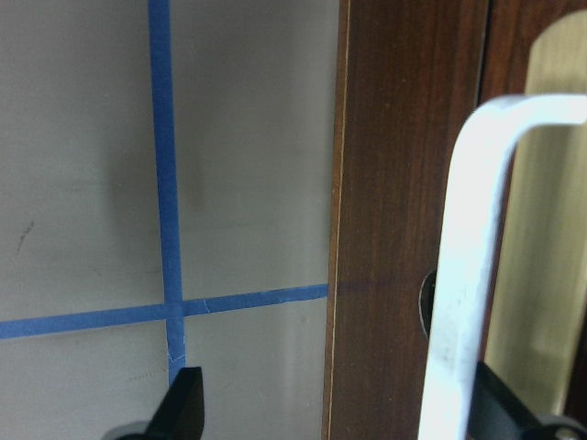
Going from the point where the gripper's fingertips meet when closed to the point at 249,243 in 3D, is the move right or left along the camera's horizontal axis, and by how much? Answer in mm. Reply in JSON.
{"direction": "left", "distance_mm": 40}

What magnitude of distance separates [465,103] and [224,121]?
0.424 feet

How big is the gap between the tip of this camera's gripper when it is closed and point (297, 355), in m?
0.136

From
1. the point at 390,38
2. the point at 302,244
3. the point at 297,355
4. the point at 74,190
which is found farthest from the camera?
the point at 297,355

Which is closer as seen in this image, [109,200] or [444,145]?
[444,145]

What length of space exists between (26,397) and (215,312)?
11.2cm

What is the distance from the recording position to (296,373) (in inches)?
11.62

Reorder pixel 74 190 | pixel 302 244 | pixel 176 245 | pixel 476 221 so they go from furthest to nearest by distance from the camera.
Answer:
pixel 302 244 > pixel 176 245 > pixel 74 190 > pixel 476 221

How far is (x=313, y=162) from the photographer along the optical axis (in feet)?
0.852

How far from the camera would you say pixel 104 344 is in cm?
24.3

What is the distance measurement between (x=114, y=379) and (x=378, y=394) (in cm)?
15.3

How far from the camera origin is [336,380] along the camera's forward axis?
0.286 meters

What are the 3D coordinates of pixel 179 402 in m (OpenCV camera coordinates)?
(-0.033, 0.052, 0.121)

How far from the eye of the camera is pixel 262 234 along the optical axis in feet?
0.852

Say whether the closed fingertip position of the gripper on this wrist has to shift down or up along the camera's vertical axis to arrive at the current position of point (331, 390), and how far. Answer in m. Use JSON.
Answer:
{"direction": "down", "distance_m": 0.059}

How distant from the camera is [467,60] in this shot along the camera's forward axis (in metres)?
0.153

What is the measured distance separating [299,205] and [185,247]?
0.073 m

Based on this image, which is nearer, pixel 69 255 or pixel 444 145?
pixel 444 145

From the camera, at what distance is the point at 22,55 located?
19.5 centimetres

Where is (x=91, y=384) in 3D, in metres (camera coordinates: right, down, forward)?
(-0.119, 0.095, 0.246)

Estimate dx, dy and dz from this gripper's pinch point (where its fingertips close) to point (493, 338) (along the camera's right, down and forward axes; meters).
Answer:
(0.054, -0.018, -0.017)

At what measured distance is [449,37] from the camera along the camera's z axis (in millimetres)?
160

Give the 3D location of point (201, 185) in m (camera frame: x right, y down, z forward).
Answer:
(-0.053, -0.020, 0.239)

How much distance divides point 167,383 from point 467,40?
244 mm

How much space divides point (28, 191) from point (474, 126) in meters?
0.205

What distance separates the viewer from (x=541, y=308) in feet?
0.409

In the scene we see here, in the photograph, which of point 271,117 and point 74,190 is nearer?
point 74,190
